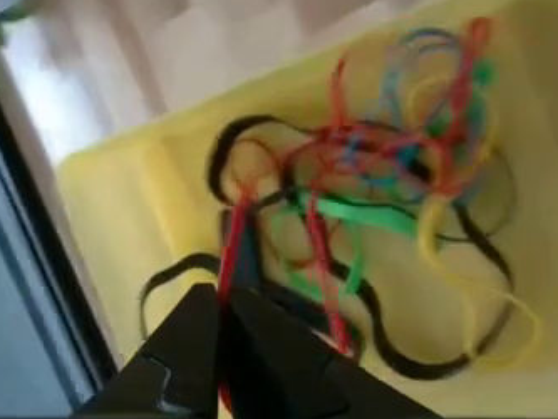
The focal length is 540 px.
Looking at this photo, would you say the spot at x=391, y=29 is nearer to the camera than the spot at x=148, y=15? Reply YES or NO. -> YES
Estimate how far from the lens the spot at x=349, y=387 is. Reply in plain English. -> The depth of the spot at x=349, y=387 is 0.067 m.
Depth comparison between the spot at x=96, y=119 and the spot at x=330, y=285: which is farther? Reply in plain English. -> Looking at the spot at x=96, y=119 and the spot at x=330, y=285, the one further back is the spot at x=96, y=119.
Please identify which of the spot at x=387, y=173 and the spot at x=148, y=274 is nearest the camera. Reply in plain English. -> Looking at the spot at x=387, y=173 and the spot at x=148, y=274, what sits nearer the lens is the spot at x=387, y=173.
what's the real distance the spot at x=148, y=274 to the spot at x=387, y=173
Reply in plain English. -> The vector from the spot at x=148, y=274 to the spot at x=387, y=173 has a length of 0.160 m.
